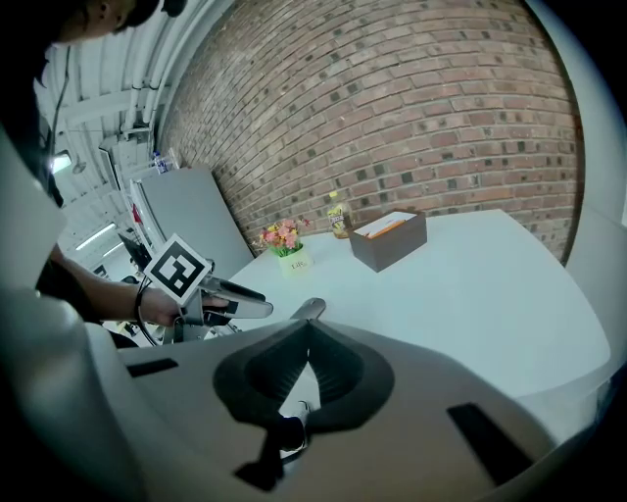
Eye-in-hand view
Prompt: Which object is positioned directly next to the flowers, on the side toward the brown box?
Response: A bottle with a yellow label stands between the flowers and the brown box.

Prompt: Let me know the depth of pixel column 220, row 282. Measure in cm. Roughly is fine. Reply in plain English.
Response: Roughly 23 cm from the viewpoint.

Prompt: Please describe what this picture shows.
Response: The picture shows a wide-angle view of a white table beside a brick wall, holding a pot of flowers, a bottle and a brown box, with a person at the left holding a gripper that bears a black-and-white square marker.

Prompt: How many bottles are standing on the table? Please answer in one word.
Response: One

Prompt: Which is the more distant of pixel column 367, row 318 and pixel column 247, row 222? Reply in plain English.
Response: I'd go with pixel column 247, row 222.

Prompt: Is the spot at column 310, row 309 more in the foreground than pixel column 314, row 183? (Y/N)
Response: Y

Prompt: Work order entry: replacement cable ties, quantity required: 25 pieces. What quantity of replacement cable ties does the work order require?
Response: The work order requires 25 pieces.

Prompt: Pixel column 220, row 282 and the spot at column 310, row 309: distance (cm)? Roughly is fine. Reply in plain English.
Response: Roughly 19 cm.

